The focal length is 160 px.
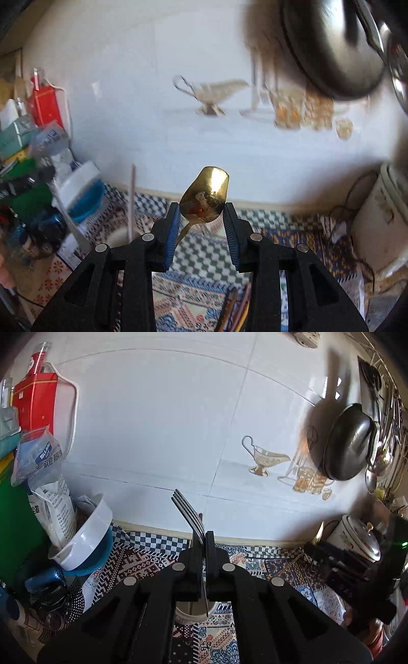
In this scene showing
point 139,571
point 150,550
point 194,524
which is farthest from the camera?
point 150,550

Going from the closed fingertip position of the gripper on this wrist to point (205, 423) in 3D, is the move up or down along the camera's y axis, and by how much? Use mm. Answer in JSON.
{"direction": "up", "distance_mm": 172}

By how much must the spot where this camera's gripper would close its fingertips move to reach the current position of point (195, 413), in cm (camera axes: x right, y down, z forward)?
(-1.5, -18.9, 13.0)

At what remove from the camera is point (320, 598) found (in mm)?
336

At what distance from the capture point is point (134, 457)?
297mm

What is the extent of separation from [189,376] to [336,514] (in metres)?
0.659

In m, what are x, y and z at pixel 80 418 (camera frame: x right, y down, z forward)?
(-0.269, -0.169, 0.227)

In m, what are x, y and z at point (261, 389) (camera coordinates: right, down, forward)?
(0.109, -0.207, 0.237)

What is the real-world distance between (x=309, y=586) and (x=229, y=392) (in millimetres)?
597

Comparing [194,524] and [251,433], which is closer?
[194,524]

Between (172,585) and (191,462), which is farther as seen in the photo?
(191,462)

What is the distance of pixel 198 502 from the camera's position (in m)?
0.373

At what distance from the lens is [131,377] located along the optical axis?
0.205m

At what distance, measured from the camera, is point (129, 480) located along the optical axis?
1.068 ft

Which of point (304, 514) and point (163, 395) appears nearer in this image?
point (163, 395)

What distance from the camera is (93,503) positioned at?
251 millimetres

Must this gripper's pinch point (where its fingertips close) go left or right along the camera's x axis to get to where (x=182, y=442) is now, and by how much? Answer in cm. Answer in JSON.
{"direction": "left", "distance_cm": 4.2}

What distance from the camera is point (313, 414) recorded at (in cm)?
26.0

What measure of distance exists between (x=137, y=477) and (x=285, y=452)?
0.338 metres

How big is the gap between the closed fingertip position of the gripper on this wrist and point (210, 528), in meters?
0.298

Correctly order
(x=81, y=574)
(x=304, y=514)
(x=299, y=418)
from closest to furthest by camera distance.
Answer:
1. (x=81, y=574)
2. (x=299, y=418)
3. (x=304, y=514)

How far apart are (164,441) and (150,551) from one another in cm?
28.2

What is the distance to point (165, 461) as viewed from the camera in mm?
310

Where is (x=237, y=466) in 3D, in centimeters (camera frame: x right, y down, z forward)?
(7.1, -6.5, 32.9)

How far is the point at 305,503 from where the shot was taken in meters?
0.406

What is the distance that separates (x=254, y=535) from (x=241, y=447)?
0.284 m

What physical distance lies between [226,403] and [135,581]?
0.296 m
